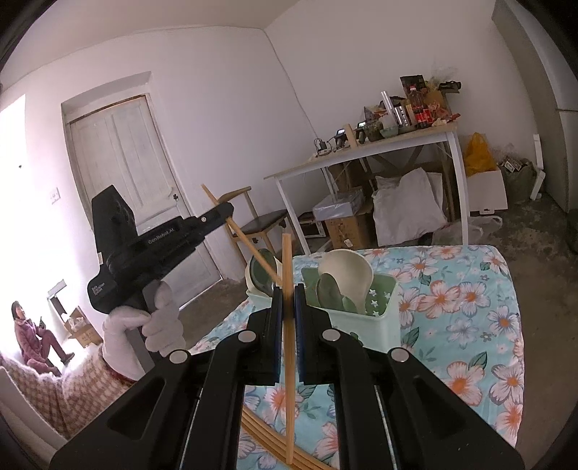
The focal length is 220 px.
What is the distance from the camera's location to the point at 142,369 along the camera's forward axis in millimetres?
148

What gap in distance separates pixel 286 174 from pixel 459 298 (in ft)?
4.11

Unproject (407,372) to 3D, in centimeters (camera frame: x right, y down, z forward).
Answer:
(4.0, 4.3, 5.5)

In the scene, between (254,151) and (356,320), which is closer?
(356,320)

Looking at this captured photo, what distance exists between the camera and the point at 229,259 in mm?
1884

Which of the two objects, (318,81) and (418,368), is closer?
(418,368)

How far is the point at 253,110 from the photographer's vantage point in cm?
203.4

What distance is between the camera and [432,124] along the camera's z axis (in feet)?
3.30

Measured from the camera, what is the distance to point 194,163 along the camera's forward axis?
1720 millimetres

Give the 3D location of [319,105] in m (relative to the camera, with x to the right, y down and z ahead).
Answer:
(0.393, -1.561, 2.254)

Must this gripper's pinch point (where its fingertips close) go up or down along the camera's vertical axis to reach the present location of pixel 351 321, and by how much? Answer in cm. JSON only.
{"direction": "down", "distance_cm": 3.7}

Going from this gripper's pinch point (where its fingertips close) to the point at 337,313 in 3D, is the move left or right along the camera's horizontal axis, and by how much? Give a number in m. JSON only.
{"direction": "right", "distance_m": 0.045}

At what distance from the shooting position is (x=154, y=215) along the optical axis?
1.62 m

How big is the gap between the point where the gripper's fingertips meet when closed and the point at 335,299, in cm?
10.7

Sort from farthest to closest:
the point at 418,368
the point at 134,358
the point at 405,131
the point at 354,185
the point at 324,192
the point at 324,192
the point at 354,185
the point at 405,131
the point at 134,358
the point at 418,368

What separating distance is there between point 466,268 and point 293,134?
241.1 cm

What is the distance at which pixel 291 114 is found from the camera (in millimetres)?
2334

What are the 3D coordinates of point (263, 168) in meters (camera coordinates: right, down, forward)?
(-0.221, -0.696, 2.110)

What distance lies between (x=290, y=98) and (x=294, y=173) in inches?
64.49

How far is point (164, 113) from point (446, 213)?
2416 millimetres

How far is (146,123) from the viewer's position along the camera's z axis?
1487 mm

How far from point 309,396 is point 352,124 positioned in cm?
243.6

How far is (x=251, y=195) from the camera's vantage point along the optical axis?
2017mm

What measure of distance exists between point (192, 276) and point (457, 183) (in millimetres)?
2015

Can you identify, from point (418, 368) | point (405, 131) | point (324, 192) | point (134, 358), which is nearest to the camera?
point (418, 368)

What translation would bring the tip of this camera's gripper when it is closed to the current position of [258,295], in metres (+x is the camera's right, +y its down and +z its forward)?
(-0.036, 0.034, 0.139)

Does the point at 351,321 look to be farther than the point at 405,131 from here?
No
